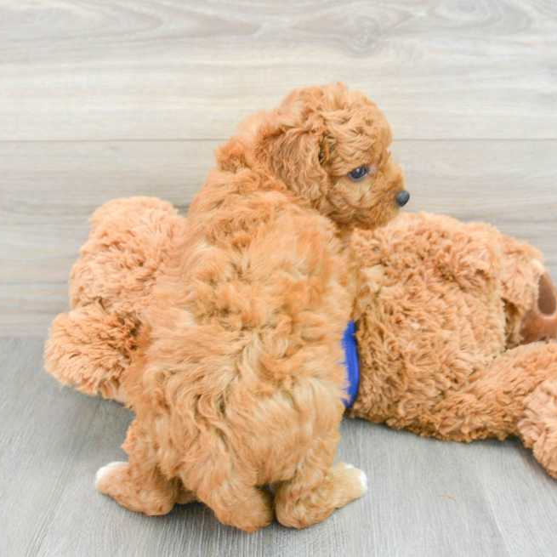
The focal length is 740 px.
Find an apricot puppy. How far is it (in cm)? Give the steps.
Location: (260, 321)
Edge pixels: (206, 502), (332, 87)
Span in the image = √((332 - 206)² + (502 - 87)²) = 434 px
Actual span ≈ 24.5 cm
Depth = focal length · actual span / span in the image = 740 · 24.5 / 434 = 41.8 cm
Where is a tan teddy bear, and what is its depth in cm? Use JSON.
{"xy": [406, 338], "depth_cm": 51.3}
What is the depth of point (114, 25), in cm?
56.1
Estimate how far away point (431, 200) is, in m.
0.609
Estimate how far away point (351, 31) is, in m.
0.556
